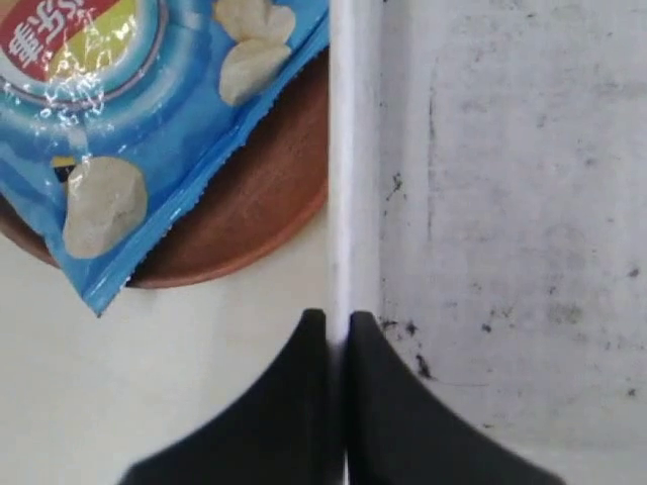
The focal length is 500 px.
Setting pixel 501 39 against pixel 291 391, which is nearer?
pixel 291 391

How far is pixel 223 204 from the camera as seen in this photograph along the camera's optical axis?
17.7cm

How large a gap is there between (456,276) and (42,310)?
14.9cm

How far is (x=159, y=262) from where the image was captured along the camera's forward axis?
7.06 inches

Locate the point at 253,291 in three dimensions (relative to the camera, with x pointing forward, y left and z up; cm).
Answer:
(18.1, 2.5, -2.5)

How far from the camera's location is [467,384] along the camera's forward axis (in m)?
0.17

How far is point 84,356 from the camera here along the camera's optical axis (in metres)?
0.18

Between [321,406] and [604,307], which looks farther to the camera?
[604,307]

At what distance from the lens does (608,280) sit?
0.17 meters

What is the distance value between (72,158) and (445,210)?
13.2cm

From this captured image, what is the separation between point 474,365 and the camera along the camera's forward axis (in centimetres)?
17.3

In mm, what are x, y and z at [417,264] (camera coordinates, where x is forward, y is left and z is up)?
(175, -33, -14)

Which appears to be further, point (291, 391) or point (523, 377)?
point (523, 377)

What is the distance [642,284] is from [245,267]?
0.438 ft

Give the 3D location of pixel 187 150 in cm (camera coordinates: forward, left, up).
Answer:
(17.4, 4.7, 2.6)

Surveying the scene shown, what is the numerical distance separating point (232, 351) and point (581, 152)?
0.14m

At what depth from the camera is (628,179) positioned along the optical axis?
16.6cm

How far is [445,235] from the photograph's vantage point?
0.568 ft

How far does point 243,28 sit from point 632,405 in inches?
7.19

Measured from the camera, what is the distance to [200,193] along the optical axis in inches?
6.83

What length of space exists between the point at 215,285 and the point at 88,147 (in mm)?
66
